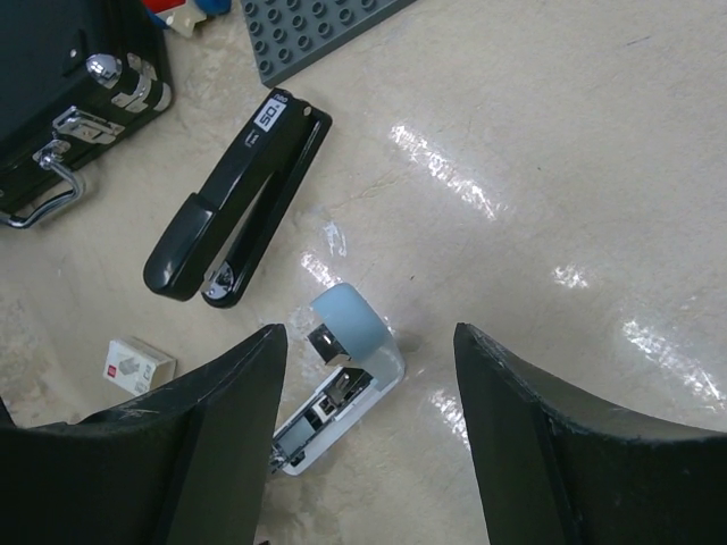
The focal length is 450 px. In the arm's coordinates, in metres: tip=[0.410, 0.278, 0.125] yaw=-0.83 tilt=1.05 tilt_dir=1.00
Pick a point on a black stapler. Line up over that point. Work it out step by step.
Black stapler: pixel (228, 221)
Spot straight below the gripper: (368, 333)
Error right in the picture ≈ -0.125 m
Error up in the picture ≈ 0.067 m
Picture right, in the arm's axes = (cos(yaw), sin(yaw)) = (cos(-0.83), sin(-0.83)) = (0.675, -0.738)
Picture up, in the arm's axes = (-sin(yaw), cos(yaw)) = (0.738, 0.675)
Move = error right × picture right + error up × picture up = -0.125 × (0.675, -0.738) + 0.067 × (0.738, 0.675) = (-0.035, 0.137) m
Target = tip + move = (0.410, 0.278) + (-0.035, 0.137) = (0.375, 0.415) m
Distance to move = √((-0.035)² + 0.137²) = 0.141 m
Lined up to begin with (within 0.02 m)? 0.141 ≥ 0.02, so no
